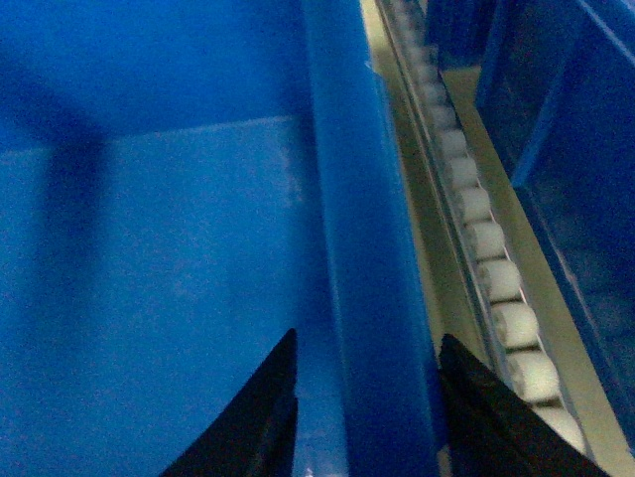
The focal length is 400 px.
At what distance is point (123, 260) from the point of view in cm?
25.0

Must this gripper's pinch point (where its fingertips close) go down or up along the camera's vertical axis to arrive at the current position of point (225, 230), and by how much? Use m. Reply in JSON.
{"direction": "up", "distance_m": 0.033}

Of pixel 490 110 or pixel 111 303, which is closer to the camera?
pixel 111 303

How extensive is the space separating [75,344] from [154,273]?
0.062 meters

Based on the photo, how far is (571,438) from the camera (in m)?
0.237

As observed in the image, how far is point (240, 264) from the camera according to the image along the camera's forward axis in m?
0.243

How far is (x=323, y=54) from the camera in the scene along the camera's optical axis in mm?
102

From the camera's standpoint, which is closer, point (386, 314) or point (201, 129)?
point (386, 314)

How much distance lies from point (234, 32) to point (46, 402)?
0.237 meters

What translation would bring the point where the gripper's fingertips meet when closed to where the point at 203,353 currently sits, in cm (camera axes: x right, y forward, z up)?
(-7.8, 12.6, -3.8)

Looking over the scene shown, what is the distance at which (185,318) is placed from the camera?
0.769ft

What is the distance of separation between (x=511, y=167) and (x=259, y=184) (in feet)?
0.746

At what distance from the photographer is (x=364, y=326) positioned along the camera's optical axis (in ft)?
0.247

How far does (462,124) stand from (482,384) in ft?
1.238

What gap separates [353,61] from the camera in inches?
3.91

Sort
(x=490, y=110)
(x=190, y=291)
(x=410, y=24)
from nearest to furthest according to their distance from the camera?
(x=190, y=291) < (x=490, y=110) < (x=410, y=24)

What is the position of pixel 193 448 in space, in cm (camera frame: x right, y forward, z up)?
(-2.0, 6.2, -3.1)

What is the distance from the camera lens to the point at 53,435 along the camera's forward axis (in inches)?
8.95

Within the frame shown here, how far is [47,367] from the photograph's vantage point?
0.782 ft

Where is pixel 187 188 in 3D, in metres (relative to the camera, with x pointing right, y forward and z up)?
(-0.091, 0.265, 0.039)

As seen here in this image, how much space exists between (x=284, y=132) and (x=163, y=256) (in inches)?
4.87

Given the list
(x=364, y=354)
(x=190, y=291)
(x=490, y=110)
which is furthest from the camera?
(x=490, y=110)

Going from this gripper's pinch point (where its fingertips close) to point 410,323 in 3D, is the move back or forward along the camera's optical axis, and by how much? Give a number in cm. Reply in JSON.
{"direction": "back", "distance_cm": 2.6}

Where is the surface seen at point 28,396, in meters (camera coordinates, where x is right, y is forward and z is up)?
(-0.177, 0.237, -0.089)

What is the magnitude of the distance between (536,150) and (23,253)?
14.45 inches

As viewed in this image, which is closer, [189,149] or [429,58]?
[189,149]

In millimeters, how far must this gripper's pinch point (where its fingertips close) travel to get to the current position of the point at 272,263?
152
